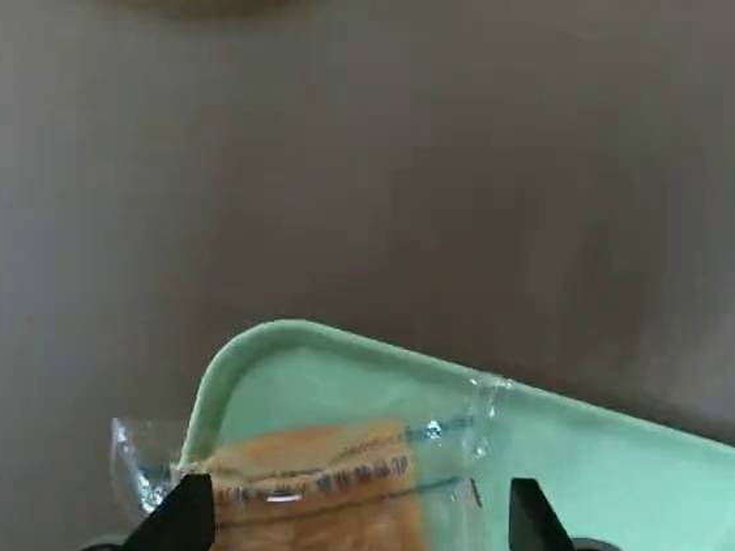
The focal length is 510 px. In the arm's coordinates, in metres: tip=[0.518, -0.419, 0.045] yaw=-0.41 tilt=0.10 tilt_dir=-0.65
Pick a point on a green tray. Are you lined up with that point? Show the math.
Green tray: at (678, 499)
Going straight down, the gripper lands at: (363, 473)
Gap right in the picture ≈ 0.133 m
Gap up in the picture ≈ -0.034 m
Picture right, in the arm's axes = (cos(yaw), sin(yaw)) = (cos(-0.41), sin(-0.41)) = (0.917, -0.399)
Picture up, in the arm's axes = (-sin(yaw), cos(yaw)) = (0.399, 0.917)
Move = gap right × picture right + gap up × picture up = 0.133 × (0.917, -0.399) + (-0.034) × (0.399, 0.917) = (0.108, -0.084) m
Target = tip + move = (0.518, -0.419) + (0.108, -0.084) = (0.626, -0.503) m
Distance to move = √(0.108² + (-0.084)²) = 0.137 m
Lined up (within 0.02 m)? 0.137 ≥ 0.02, so no
